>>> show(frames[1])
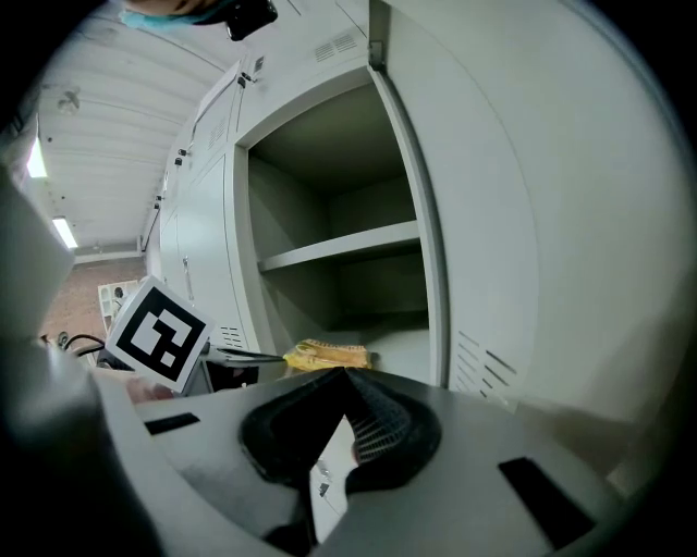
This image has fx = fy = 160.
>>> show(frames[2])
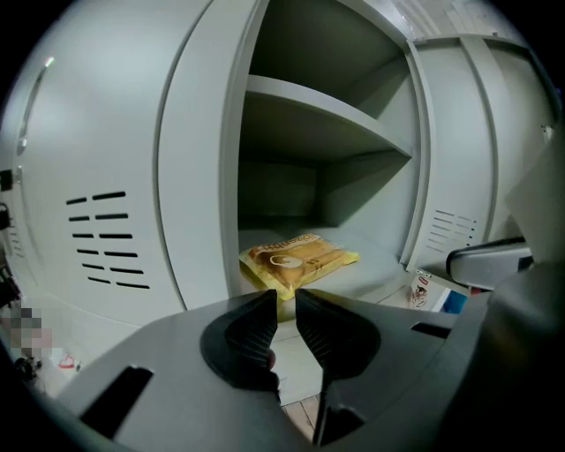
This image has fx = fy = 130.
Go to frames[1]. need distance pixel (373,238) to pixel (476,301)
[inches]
roughly 5.3 inches
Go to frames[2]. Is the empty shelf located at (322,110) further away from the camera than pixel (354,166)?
nope
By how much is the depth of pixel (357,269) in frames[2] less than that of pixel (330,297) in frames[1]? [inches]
12.5 inches
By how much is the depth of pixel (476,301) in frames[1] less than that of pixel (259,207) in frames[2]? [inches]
13.7 inches
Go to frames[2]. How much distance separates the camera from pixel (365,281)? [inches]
roughly 6.1 inches
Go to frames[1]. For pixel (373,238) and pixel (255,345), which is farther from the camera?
pixel (255,345)
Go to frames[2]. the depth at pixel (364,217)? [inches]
roughly 11.8 inches
